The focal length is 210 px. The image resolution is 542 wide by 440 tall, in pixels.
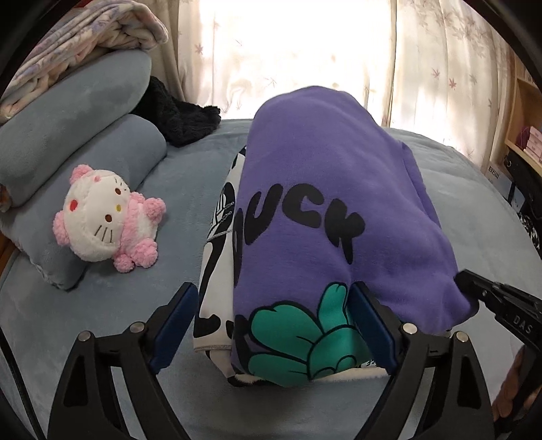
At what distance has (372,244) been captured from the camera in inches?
4.23

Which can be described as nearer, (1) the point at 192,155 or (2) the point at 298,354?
(2) the point at 298,354

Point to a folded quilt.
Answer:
(84, 43)

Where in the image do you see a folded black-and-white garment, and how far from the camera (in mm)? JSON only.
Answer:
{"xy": [216, 270], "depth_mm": 169}

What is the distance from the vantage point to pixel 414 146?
27.06 inches

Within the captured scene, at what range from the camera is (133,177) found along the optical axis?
0.454 metres

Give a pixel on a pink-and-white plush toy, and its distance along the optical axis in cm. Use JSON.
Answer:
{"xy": [105, 223], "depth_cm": 25.7}

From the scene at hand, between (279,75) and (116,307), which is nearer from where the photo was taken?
(116,307)

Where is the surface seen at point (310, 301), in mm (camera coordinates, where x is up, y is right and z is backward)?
(-33, 19, -90)

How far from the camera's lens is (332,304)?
0.092 meters

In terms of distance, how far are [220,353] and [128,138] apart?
22.12 inches

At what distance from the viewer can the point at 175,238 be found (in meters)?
0.392

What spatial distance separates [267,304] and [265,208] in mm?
52

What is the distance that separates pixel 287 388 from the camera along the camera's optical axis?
20.8 cm

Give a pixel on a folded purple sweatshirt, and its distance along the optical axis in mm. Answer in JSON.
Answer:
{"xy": [321, 162], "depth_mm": 120}

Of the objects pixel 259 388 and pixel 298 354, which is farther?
pixel 259 388

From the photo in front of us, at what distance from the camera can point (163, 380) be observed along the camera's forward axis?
0.685ft

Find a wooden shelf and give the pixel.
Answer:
[515, 111]

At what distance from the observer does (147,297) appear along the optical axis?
0.302 m

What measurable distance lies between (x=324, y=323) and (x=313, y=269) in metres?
0.027

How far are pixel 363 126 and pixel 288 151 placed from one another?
10.7 centimetres

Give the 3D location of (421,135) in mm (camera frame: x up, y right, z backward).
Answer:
(487, 788, -781)
